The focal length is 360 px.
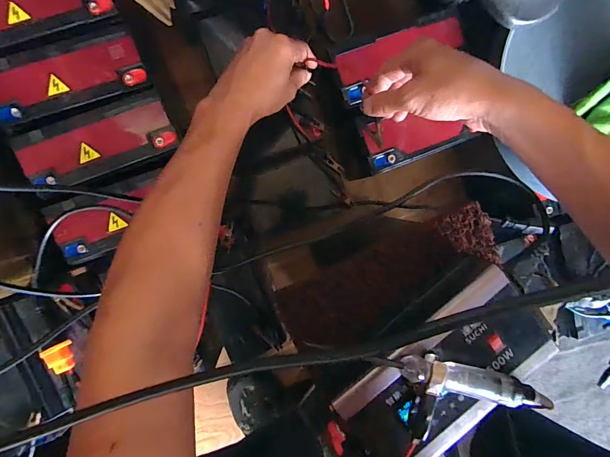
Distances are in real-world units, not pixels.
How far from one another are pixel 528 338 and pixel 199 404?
54.9 centimetres

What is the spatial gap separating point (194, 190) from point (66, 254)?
0.237m

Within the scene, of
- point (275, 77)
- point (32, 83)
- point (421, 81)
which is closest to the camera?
point (421, 81)

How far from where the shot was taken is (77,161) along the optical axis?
17.34 inches

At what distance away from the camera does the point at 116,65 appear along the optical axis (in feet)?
1.419

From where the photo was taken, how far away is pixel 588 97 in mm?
408

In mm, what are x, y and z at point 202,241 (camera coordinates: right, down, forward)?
(-87, 11, 313)

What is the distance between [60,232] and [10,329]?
0.437 ft

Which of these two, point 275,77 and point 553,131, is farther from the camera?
point 275,77

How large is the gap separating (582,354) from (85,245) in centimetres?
89.8

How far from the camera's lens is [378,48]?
0.435m

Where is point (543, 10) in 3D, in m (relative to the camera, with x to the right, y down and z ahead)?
(0.244, -0.223, 0.351)

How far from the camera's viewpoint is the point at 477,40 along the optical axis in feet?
1.447

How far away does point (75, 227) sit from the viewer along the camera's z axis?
1.462 feet

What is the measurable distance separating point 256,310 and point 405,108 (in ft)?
0.982

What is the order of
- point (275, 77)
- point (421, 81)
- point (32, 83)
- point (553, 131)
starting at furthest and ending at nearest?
point (32, 83) → point (275, 77) → point (421, 81) → point (553, 131)

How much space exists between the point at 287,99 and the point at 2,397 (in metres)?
0.491

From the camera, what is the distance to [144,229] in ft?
0.964

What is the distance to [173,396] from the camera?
0.837 ft

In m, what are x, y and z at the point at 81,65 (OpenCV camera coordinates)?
(-0.258, -0.189, 0.430)

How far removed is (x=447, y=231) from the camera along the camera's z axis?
0.356 m

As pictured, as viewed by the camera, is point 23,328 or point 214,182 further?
point 23,328
